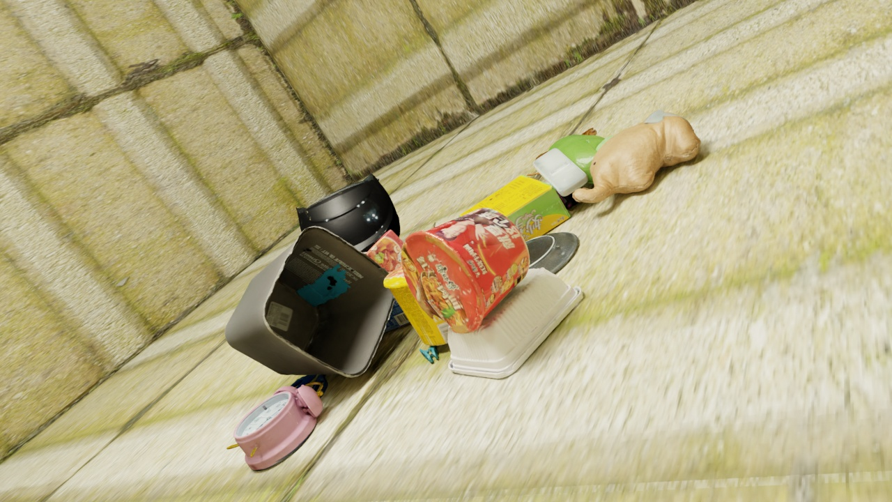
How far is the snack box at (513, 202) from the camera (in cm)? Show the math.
Opposite edges: (462, 214), (570, 216)
Actual span across the line of sight: about 20.3 cm
Apparent span = sqrt((570 - 462)^2 + (216 - 214)^2) = 108 px
Focal length: about 640 px
Depth = focal length * actual span / apparent span = 640 * 20.3 / 108 = 120.3 cm
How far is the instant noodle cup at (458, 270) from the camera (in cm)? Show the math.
Opposite edges: (504, 215), (421, 307)
Actual span across the line of sight: about 15.2 cm
Apparent span = sqrt((504 - 421)^2 + (307 - 215)^2) = 124 px
Depth = focal length * actual span / apparent span = 640 * 15.2 / 124 = 78.5 cm
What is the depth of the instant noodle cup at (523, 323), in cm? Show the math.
Opposite edges: (454, 373), (570, 285)
Actual span across the line of sight: about 19.0 cm
Apparent span = sqrt((570 - 454)^2 + (373 - 285)^2) = 146 px
Depth = focal length * actual span / apparent span = 640 * 19.0 / 146 = 83.3 cm
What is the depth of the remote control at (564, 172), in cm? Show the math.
Opposite edges: (543, 154), (578, 189)
Actual span across the line of sight: about 8.8 cm
Apparent span = sqrt((578 - 543)^2 + (189 - 154)^2) = 49 px
Depth = focal length * actual span / apparent span = 640 * 8.8 / 49 = 114.9 cm
